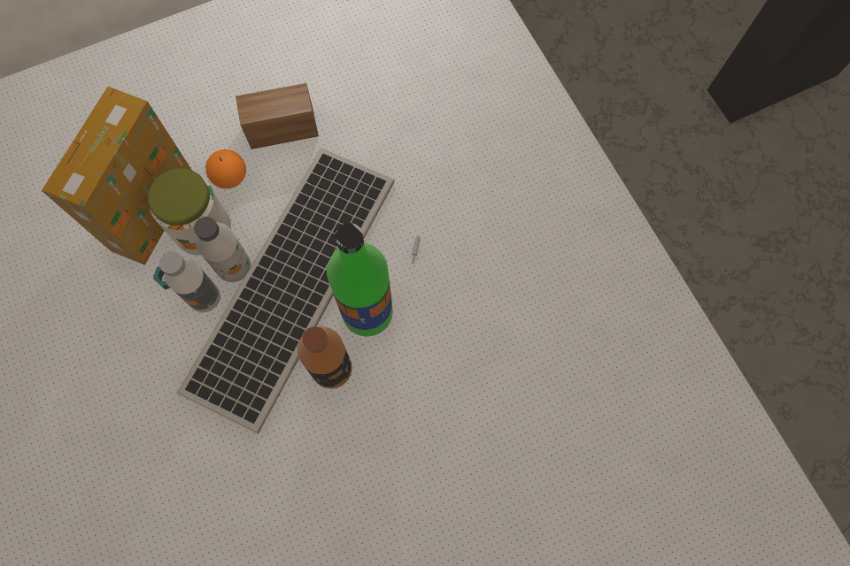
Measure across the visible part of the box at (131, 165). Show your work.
Actual size ~ 18.0 cm
Endpoints: (90, 232), (160, 121)
Size in the image = sqrt((160 - 90)**2 + (232 - 121)**2) = 131 px
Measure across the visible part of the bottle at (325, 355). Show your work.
Actual size ~ 5.4 cm
Endpoints: (307, 369), (342, 344)
Size in the image = sqrt((342 - 307)**2 + (369 - 344)**2) = 43 px
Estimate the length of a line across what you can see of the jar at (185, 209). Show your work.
Actual size ~ 8.7 cm
Endpoints: (163, 229), (211, 188)
Size in the image = sqrt((211 - 163)**2 + (229 - 188)**2) = 63 px
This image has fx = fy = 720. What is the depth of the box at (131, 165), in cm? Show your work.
Distance = focal length * actual size / size in the image = 720 * 18.0 / 131 = 98.9 cm
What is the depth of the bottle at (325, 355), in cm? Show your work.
Distance = focal length * actual size / size in the image = 720 * 5.4 / 43 = 90.4 cm
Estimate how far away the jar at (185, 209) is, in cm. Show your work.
Distance = focal length * actual size / size in the image = 720 * 8.7 / 63 = 99.4 cm
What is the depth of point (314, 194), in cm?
110.6
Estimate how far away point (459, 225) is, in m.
1.111
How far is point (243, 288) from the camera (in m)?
1.057
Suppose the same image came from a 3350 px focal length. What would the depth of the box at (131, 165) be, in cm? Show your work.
Distance = focal length * actual size / size in the image = 3350 * 18.0 / 131 = 460.3 cm
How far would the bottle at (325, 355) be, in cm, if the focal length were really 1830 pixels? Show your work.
Distance = focal length * actual size / size in the image = 1830 * 5.4 / 43 = 229.8 cm
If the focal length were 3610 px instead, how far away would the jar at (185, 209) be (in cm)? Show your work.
Distance = focal length * actual size / size in the image = 3610 * 8.7 / 63 = 498.5 cm
